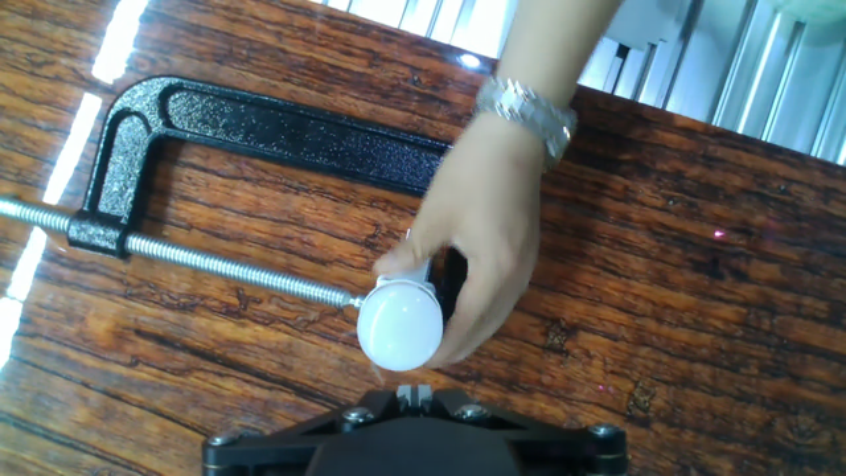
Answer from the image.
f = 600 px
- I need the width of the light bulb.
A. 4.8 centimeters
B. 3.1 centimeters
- A
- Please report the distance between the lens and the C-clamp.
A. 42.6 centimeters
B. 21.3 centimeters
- A
